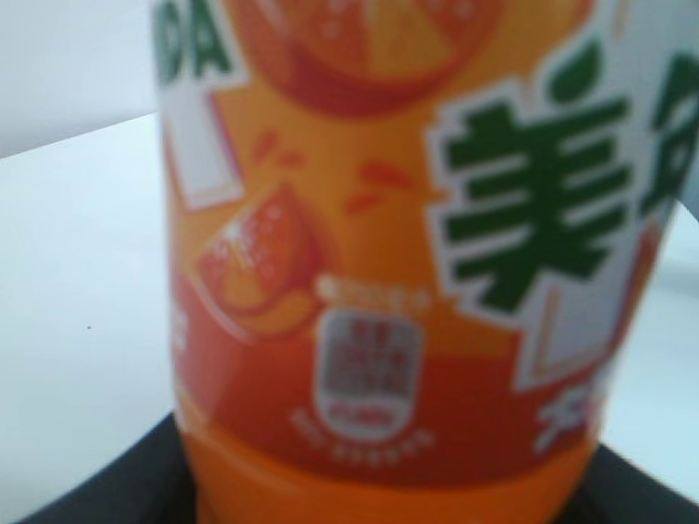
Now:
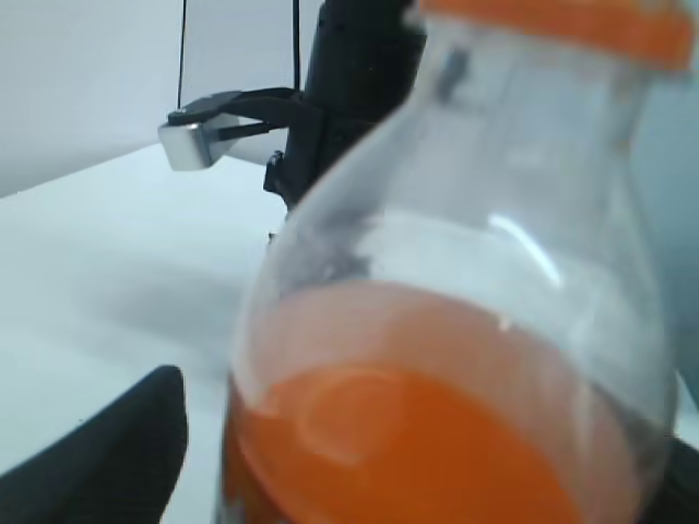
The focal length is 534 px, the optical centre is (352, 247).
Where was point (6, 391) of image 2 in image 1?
[0, 325]
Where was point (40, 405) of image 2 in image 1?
[39, 338]
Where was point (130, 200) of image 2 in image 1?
[125, 156]
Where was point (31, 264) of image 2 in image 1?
[23, 212]
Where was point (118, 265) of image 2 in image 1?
[117, 212]
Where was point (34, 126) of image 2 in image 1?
[21, 92]
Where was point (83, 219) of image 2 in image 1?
[77, 173]
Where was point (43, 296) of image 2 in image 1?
[37, 240]
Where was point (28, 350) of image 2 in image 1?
[24, 288]
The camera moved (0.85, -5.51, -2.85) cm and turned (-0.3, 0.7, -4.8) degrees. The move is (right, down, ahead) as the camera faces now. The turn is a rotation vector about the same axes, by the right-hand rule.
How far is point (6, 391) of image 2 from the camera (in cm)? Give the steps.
Match in image 1: (0, 325)
Lens distortion: small
With the camera's turn undone = (0, 325) rotated by (0.3, -0.7, 4.8) degrees = (-14, 293)
Shift in y = 293 - 391 = -98 px
Pixels from centre = 293 - 247 = 46 px
Depth = (focal length · move down - pixels from centre · move ahead) / shift = (534 · (-5.51) - 46 · (-2.85)) / (-98) = (-2942.34 - (-131.1)) / (-98) = -2811.24 / (-98) = 28.7 cm
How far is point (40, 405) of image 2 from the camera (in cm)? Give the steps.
Match in image 1: (39, 338)
Lens distortion: small
With the camera's turn undone = (39, 338) rotated by (0.3, -0.7, 4.8) degrees = (24, 309)
Shift in y = 309 - 405 = -96 px
Pixels from centre = 309 - 247 = 62 px
Depth = (focal length · move down - pixels from centre · move ahead) / shift = (534 · (-5.51) - 62 · (-2.85)) / (-96) = (-2942.34 - (-176.7)) / (-96) = -2765.64 / (-96) = 28.8 cm
